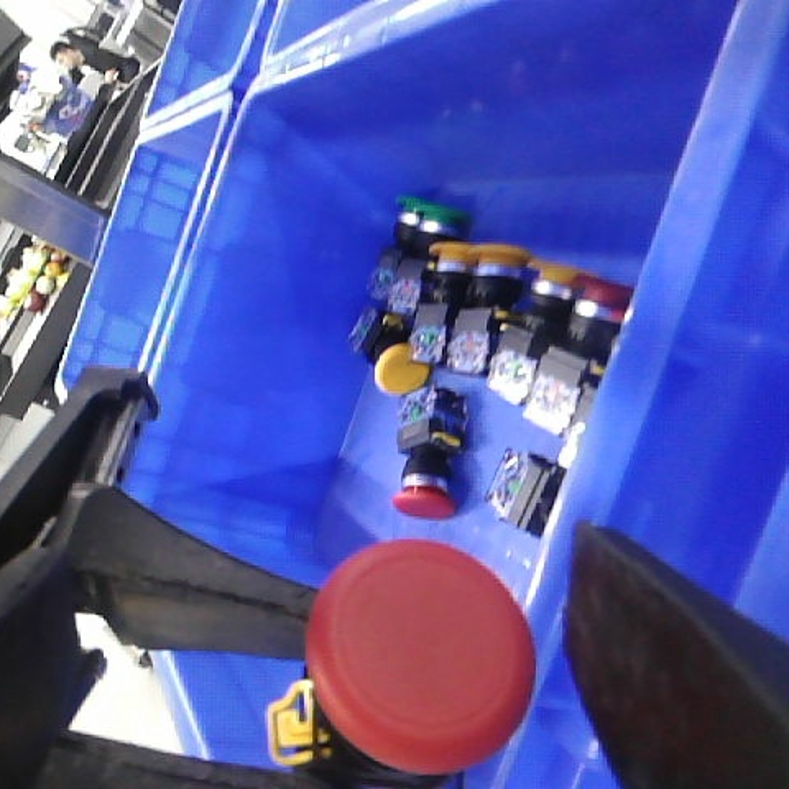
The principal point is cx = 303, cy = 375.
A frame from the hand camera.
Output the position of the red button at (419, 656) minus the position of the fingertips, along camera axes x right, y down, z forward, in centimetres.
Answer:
(1.5, 1.2, 1.1)
